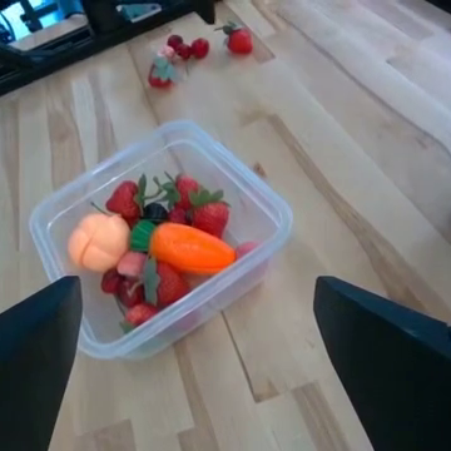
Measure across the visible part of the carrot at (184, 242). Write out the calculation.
True size ≈ 3.4 cm
Opposite edges: (174, 266), (191, 227)
Size in pixels = √((191 - 174)² + (266 - 227)²) = 43 px
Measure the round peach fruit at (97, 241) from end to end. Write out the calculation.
True size ≈ 5.1 cm
Opposite edges: (70, 238), (128, 246)
Size in pixels = √((128 - 70)² + (246 - 238)²) = 59 px
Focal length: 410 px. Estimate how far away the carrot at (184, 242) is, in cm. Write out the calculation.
Distance = focal length × true size / size in pixels = 410 × 3.4 / 43 = 32.4 cm
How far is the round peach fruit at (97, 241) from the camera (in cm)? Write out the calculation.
Distance = focal length × true size / size in pixels = 410 × 5.1 / 59 = 35.4 cm
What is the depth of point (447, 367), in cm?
6.4
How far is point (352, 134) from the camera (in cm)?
38.9
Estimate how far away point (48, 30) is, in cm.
72.6
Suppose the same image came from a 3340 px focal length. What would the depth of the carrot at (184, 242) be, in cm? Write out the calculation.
Distance = focal length × true size / size in pixels = 3340 × 3.4 / 43 = 264.1 cm
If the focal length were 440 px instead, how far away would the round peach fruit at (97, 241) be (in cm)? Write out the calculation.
Distance = focal length × true size / size in pixels = 440 × 5.1 / 59 = 38.0 cm
